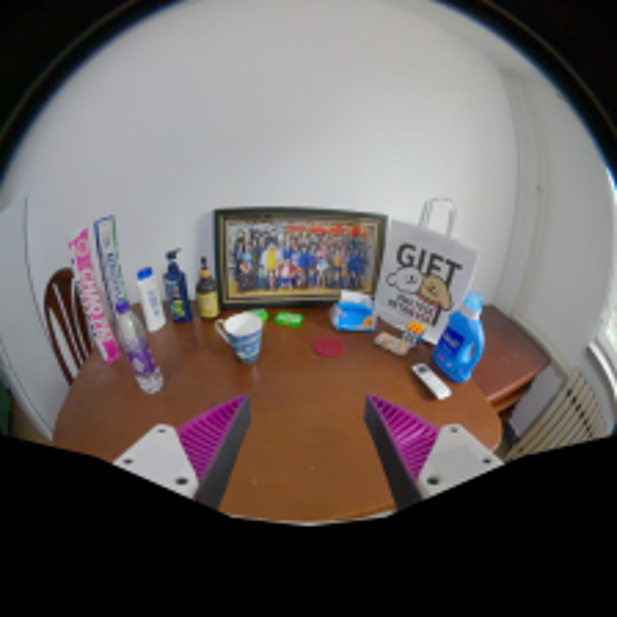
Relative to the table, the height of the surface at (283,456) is 0 inches.
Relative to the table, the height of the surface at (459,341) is 4 inches.
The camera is 17 inches above the table.
